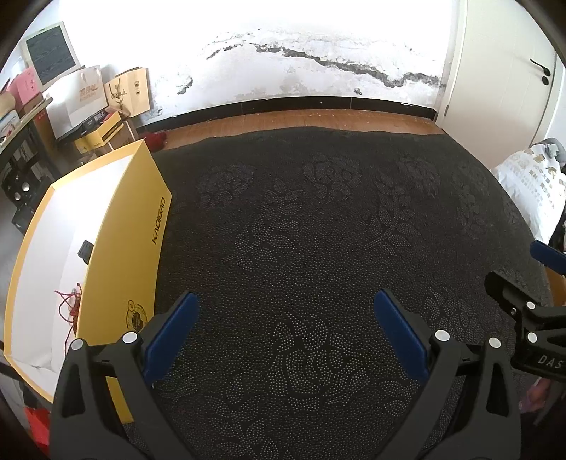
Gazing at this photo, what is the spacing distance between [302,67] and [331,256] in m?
1.430

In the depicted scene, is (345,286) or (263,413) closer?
(263,413)

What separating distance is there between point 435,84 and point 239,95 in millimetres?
1565

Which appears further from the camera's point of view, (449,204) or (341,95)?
(341,95)

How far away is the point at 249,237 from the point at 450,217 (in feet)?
0.965

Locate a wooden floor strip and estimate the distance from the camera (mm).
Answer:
(301, 120), 1300 mm

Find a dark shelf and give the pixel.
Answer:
(21, 166)

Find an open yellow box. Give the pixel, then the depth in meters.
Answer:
[123,241], 0.167 meters

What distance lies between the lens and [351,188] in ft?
0.965

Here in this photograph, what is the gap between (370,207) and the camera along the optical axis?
0.892 ft

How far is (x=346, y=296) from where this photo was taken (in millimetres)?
207

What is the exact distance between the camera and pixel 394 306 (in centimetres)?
9.0

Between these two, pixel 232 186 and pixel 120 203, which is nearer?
pixel 120 203

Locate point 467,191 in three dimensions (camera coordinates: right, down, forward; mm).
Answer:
(338, -70, 288)

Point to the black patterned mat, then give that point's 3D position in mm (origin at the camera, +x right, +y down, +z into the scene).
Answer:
(301, 247), at (20, 21, 243)

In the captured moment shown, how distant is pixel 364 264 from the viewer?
226 mm

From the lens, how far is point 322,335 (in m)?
0.186

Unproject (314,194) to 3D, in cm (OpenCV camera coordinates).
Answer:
(4.2, -4.7, 29.0)

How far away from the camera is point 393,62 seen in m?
1.060

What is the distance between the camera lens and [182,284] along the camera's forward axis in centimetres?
22.1

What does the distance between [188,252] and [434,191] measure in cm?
37.6
